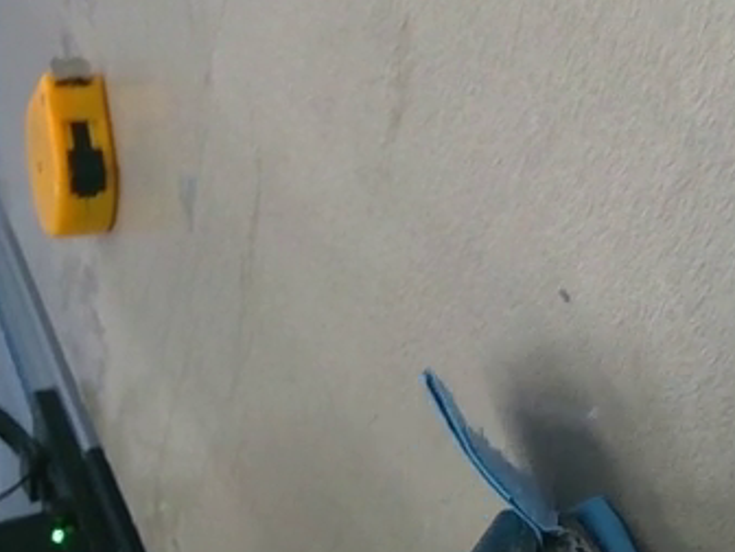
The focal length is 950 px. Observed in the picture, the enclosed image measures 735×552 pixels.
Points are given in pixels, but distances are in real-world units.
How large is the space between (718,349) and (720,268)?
0.035ft

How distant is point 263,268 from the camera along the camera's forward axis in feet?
0.842

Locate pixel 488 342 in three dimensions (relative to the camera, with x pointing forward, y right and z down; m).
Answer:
(0.164, 0.021, 0.012)

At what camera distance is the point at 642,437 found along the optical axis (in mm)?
132

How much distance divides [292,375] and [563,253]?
11.8 centimetres

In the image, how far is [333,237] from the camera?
0.216 m

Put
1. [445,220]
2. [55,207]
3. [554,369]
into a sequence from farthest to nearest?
[55,207]
[445,220]
[554,369]

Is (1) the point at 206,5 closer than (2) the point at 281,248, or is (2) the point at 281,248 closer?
(2) the point at 281,248

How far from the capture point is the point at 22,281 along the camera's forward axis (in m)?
0.597

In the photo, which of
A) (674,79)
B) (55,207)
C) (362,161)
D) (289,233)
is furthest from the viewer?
(55,207)

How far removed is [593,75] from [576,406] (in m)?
0.050

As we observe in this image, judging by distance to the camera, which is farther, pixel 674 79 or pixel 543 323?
pixel 543 323

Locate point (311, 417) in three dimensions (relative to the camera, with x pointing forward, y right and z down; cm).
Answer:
(23.9, -1.3, 3.5)

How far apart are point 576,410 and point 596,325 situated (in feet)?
0.050

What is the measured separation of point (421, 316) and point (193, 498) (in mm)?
188

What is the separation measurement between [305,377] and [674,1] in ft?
0.484

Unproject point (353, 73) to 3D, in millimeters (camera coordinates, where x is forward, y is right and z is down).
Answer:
(197, -2, -41)

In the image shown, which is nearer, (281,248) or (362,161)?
(362,161)

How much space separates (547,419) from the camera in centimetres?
15.2

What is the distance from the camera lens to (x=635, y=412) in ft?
0.435

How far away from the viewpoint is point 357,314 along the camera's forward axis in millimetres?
210

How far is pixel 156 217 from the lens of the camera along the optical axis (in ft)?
1.108

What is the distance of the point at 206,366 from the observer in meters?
0.312
